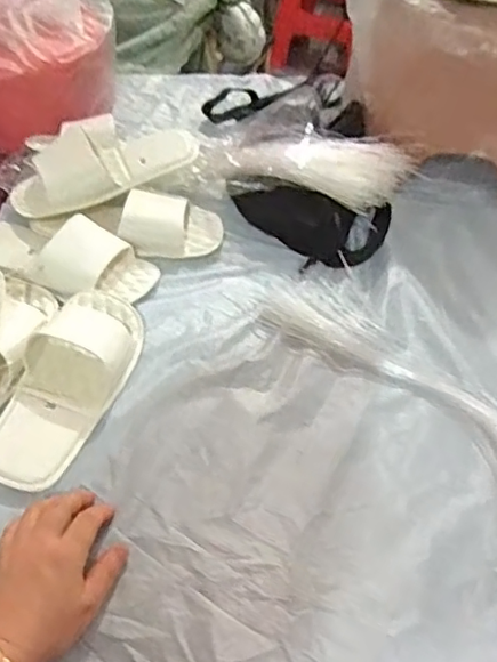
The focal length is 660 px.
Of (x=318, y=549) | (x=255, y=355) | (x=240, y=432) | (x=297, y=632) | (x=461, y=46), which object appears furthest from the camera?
(x=461, y=46)

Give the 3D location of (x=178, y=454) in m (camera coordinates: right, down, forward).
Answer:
(-0.064, 0.114, 0.594)

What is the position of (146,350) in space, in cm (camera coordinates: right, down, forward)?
(-10.6, 2.1, 67.5)

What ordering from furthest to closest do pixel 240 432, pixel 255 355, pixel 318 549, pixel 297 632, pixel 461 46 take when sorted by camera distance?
pixel 461 46 → pixel 255 355 → pixel 240 432 → pixel 318 549 → pixel 297 632

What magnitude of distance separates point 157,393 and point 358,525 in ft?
0.744

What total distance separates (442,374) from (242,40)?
3.686 feet

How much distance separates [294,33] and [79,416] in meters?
2.359

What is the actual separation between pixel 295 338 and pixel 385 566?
0.259 metres

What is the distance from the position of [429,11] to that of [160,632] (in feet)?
2.330

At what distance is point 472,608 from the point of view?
512 millimetres

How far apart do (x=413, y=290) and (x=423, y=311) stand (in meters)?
0.031

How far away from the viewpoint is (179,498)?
1.844 feet

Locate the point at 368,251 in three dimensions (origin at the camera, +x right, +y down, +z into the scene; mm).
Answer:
(140, -92, 793)

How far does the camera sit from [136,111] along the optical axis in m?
1.011

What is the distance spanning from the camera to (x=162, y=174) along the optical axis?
81.3cm

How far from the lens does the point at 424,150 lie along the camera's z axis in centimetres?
85.1

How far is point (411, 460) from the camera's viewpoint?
23.74 inches

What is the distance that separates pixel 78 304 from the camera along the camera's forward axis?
689 millimetres

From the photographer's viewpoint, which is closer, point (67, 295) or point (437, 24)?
point (67, 295)

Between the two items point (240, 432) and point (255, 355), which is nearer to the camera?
point (240, 432)

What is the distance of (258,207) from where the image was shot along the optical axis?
0.791 meters

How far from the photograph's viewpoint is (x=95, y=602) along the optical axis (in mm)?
480

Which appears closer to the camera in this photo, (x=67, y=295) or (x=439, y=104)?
(x=67, y=295)
